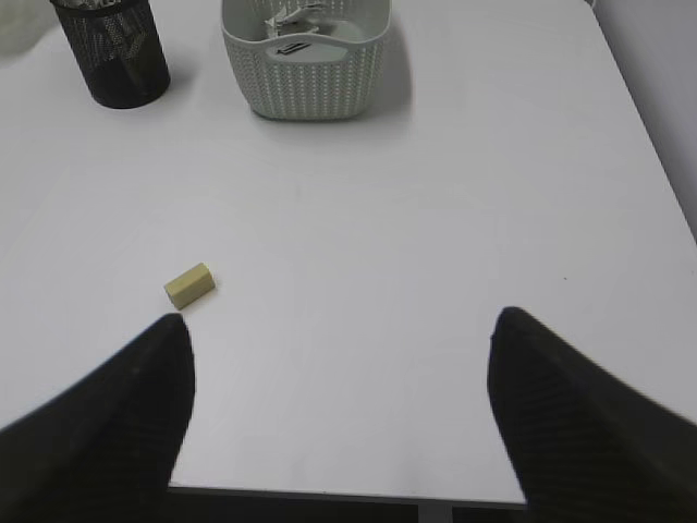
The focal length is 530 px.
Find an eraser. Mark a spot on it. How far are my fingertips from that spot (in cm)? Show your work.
Where the fingertips would meet: at (345, 353), depth ≈ 12.1 cm
Eraser: at (188, 284), depth ≈ 36.4 cm
Ahead = object depth - fingertip depth = 36.4 - 12.1 = 24.3 cm
Right of the fingertips ≈ -10.9 cm
Down from the fingertips ≈ 0.4 cm
Total distance = √(ahead² + right² + down²) = √(24.3² + (-10.9)² + 0.4²) = 26.6 cm
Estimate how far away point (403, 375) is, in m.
0.349
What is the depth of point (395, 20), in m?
0.615
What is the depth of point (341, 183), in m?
0.456
